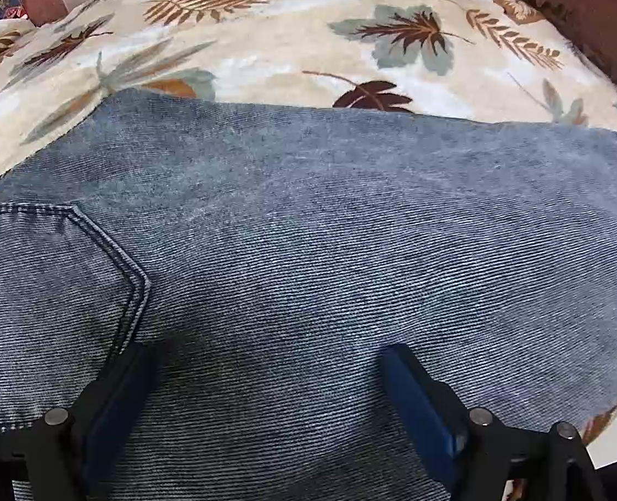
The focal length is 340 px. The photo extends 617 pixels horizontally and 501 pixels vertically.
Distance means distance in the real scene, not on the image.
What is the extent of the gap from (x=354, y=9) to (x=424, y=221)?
280 millimetres

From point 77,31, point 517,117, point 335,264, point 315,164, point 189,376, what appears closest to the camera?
point 189,376

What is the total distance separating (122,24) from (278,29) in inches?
7.50

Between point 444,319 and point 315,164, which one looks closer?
point 444,319

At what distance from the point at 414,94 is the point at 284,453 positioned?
221 millimetres

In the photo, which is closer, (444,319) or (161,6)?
(444,319)

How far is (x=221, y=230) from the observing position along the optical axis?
0.414 feet

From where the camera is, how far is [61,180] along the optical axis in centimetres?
13.3

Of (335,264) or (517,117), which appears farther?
(517,117)

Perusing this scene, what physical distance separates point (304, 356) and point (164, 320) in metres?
0.049

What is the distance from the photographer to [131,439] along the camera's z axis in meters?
0.084

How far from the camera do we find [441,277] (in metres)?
0.118

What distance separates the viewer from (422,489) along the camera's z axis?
0.089m

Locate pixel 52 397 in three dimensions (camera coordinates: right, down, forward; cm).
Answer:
(-8.8, 5.2, 8.4)

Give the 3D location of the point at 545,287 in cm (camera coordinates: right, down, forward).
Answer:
(10.4, 1.5, 11.9)

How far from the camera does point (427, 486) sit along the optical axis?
0.089 m

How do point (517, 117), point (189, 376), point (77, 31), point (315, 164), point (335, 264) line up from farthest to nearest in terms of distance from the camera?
point (77, 31), point (517, 117), point (315, 164), point (335, 264), point (189, 376)

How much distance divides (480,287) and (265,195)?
9.3 cm

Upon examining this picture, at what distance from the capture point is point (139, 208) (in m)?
0.130

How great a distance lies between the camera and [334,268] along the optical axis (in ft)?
0.392

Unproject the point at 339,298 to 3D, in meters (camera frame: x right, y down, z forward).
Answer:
(0.011, 0.016, 0.114)

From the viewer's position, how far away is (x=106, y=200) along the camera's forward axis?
130 mm

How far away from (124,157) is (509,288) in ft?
0.605
